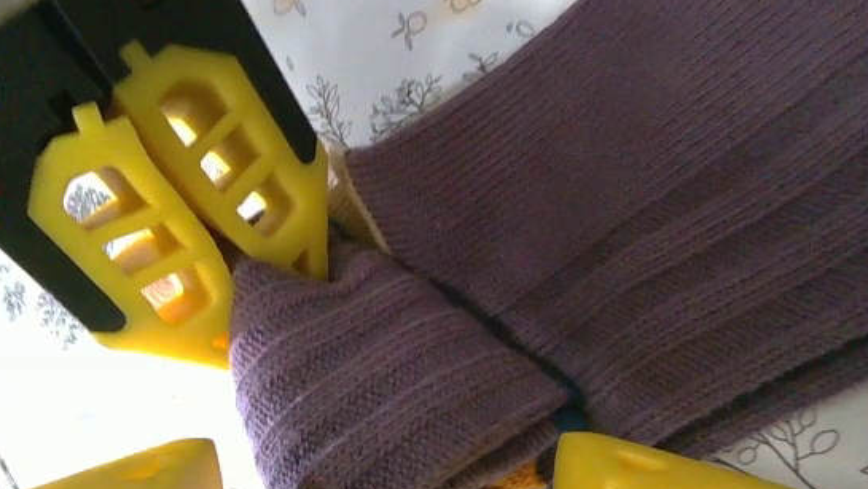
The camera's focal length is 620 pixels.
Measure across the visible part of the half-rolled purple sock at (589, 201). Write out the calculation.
Actual size: about 8.1 cm
Edges: (512, 60), (725, 446)
Size in the image = sqrt((725 - 512)^2 + (446 - 60)^2) = 441 px
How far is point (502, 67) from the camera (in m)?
0.13
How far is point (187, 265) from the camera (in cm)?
10.9
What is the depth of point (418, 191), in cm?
13.1
